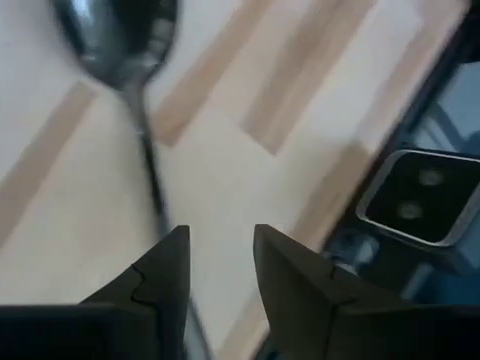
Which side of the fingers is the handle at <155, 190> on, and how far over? About 2.7 cm left, I think.
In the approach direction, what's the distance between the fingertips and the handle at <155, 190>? About 2.5 cm.
